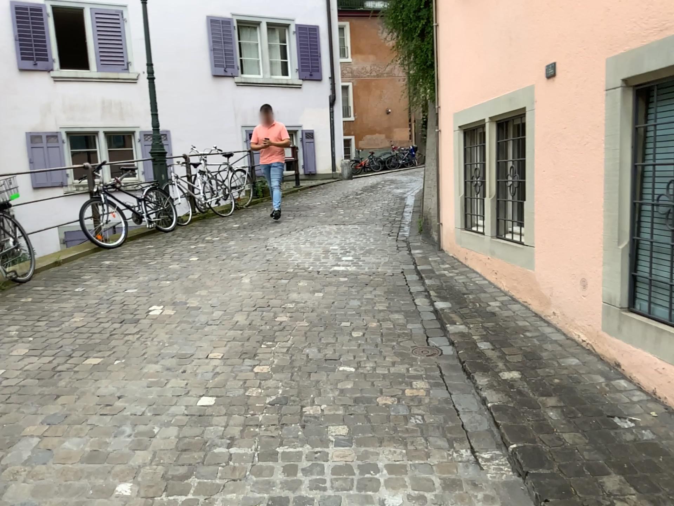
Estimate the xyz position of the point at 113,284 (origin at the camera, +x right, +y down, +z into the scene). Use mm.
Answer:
(-1949, 280, 4996)

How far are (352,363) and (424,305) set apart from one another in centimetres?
113

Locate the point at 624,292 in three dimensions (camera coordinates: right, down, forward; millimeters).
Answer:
(1465, 196, 2799)

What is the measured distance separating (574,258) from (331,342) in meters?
1.54

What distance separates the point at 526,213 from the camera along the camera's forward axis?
12.7ft

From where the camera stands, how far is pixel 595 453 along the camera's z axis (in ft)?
7.30

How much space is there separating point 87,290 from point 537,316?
366 cm

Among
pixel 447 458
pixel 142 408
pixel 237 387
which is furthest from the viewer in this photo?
pixel 237 387

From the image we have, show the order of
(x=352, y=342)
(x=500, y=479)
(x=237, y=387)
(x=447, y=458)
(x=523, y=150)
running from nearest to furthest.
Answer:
(x=500, y=479) < (x=447, y=458) < (x=237, y=387) < (x=352, y=342) < (x=523, y=150)

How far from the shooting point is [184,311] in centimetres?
423

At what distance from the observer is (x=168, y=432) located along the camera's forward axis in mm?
2520

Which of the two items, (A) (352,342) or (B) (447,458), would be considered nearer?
(B) (447,458)

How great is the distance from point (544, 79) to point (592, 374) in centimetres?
181

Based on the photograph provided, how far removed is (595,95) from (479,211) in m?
2.02

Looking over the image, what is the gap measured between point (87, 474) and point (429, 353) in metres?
1.94

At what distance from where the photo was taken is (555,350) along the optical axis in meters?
3.15

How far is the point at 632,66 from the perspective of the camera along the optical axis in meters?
2.62

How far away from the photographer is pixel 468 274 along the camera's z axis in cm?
494

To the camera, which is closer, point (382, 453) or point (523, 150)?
point (382, 453)

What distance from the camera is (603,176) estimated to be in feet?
9.54

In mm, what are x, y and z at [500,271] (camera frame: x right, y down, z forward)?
(1318, 142, 4363)

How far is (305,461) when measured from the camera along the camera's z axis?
2299 millimetres

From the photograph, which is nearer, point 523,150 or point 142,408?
point 142,408
